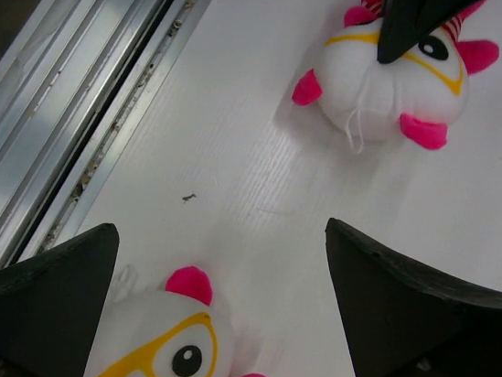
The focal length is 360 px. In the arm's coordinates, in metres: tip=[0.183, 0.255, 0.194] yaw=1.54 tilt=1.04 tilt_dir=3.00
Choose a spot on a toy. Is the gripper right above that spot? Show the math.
Toy: pixel (175, 352)
Going straight down, the gripper lands at: (193, 237)
Error right in the picture ≈ -0.016 m
Error up in the picture ≈ -0.077 m
Picture right, in the arm's axes = (cos(yaw), sin(yaw)) = (cos(1.54), sin(1.54)) = (0.031, 1.000)
Picture up, in the arm's axes = (-sin(yaw), cos(yaw)) = (-1.000, 0.031)
Move = error right * picture right + error up * picture up = -0.016 * (0.031, 1.000) + (-0.077) * (-1.000, 0.031) = (0.077, -0.018) m
Goal = tip + move = (0.183, 0.255) + (0.077, -0.018) = (0.260, 0.237) m
Length of the move = sqrt(0.077^2 + (-0.018)^2) = 0.079 m
Lined up (within 0.02 m)? 0.079 >= 0.02, so no
